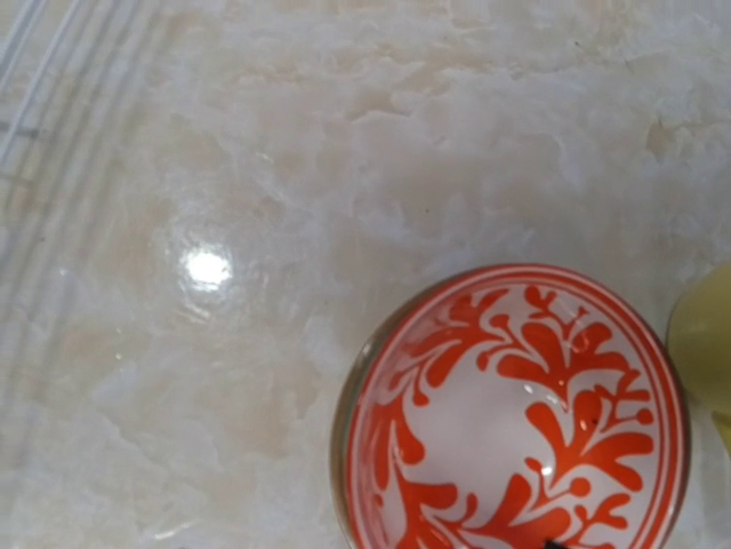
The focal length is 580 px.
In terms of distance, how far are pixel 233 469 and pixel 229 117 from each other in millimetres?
150

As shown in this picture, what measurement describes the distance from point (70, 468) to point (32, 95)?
169 millimetres

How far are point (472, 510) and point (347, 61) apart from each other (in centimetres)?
19.6

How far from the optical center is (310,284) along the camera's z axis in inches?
9.44

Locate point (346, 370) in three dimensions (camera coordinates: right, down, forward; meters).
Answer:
(-0.005, 0.039, 0.235)

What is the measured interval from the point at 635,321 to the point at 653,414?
3.4 cm

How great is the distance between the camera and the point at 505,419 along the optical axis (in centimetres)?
20.7

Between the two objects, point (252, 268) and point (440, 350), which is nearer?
point (440, 350)

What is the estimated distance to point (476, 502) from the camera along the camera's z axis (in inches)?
7.78

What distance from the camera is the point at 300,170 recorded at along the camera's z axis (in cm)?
24.7

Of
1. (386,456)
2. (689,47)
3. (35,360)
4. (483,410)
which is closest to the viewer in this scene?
(386,456)

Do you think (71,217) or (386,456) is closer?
(386,456)

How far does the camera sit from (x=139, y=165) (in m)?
0.243

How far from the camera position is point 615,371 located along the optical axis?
0.616 ft

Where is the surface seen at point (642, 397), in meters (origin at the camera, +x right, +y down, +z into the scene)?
(0.096, 0.041, 0.184)

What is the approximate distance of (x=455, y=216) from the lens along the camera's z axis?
0.814ft

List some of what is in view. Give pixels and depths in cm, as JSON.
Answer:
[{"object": "red-and-white patterned bowl", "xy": [520, 412], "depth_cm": 20.7}]

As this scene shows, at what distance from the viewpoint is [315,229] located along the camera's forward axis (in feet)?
0.799
